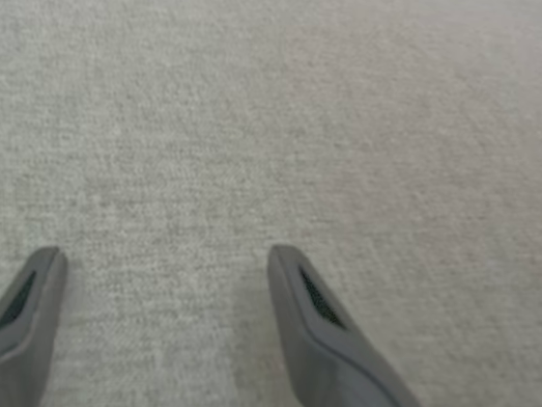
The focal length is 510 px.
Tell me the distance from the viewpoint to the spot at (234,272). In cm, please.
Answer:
10.7 cm.
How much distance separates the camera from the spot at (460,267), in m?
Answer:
0.134 m.
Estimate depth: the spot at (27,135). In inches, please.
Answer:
4.3 in.
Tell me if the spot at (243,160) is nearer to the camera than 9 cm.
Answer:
Nope.
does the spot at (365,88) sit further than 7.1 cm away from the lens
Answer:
Yep.
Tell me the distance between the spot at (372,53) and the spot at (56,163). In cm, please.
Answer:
12.8 cm.
